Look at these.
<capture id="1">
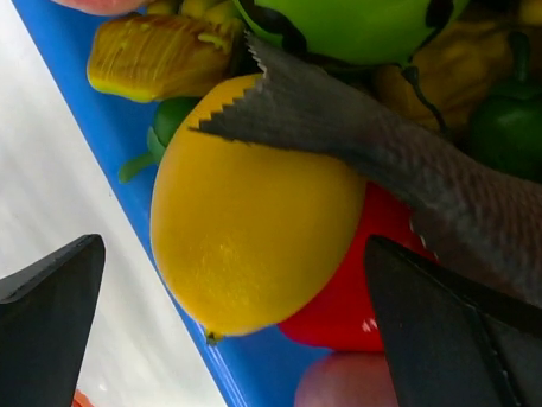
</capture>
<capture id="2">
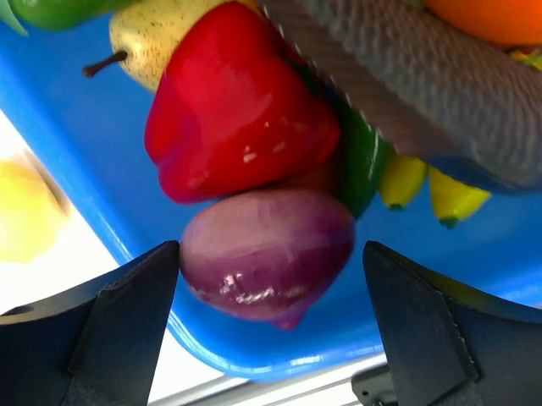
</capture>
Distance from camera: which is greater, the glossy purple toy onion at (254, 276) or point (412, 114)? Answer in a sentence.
The glossy purple toy onion at (254, 276), it's more distant.
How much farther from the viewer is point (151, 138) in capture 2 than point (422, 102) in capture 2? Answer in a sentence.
Point (151, 138) in capture 2 is farther by 7.1cm.
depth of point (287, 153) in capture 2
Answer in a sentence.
That's 12.6cm.
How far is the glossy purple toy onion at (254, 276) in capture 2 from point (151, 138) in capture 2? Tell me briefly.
8.3cm
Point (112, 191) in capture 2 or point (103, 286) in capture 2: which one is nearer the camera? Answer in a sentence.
That would be point (103, 286) in capture 2.
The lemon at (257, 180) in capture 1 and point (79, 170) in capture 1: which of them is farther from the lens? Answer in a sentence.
Point (79, 170) in capture 1 sits farther back.
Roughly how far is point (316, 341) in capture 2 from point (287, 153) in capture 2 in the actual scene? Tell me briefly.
Roughly 8.5cm in a straight line.
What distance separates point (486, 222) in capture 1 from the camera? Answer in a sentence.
It's roughly 12.1cm from the lens.
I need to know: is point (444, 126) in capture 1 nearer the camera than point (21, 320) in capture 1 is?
no
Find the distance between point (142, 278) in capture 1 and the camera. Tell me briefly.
Roughly 35.8cm from the viewpoint.
